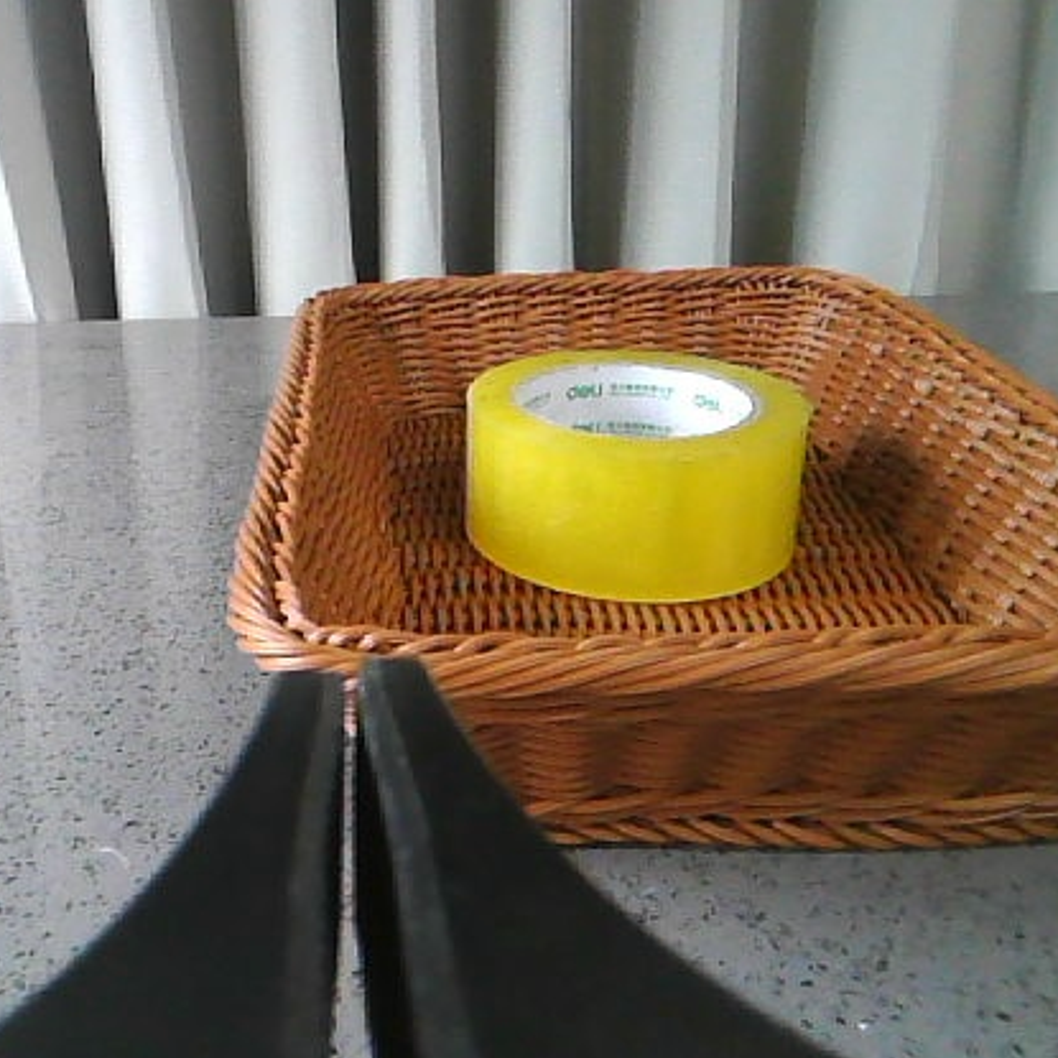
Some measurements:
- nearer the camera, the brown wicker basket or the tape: The brown wicker basket
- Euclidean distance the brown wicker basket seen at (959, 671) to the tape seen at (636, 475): 13.4 centimetres
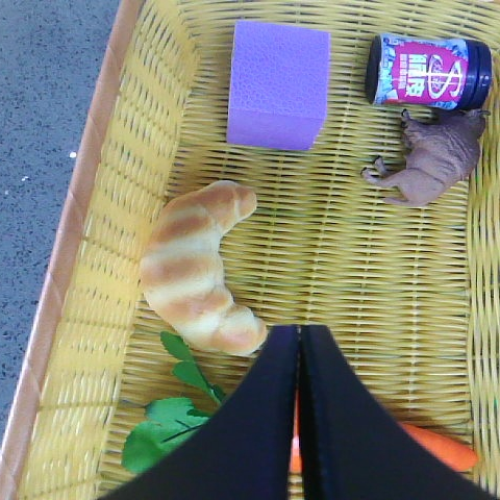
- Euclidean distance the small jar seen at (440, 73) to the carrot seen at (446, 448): 23.9 centimetres
